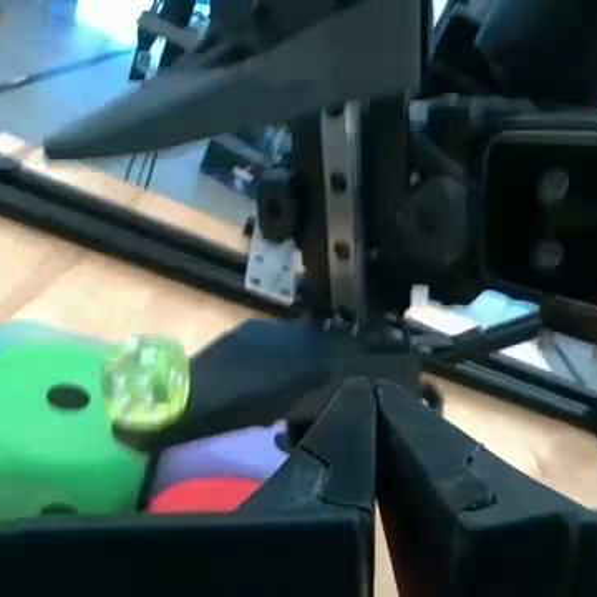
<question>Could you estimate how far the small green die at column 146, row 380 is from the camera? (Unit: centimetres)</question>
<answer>The distance from the camera to the small green die at column 146, row 380 is 10.5 centimetres.</answer>
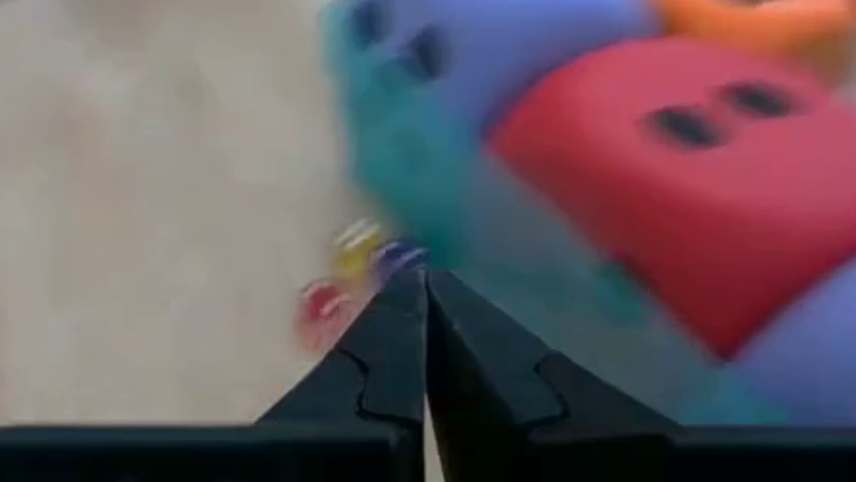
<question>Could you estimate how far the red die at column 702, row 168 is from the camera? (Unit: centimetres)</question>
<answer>The distance from the camera to the red die at column 702, row 168 is 13.2 centimetres.</answer>
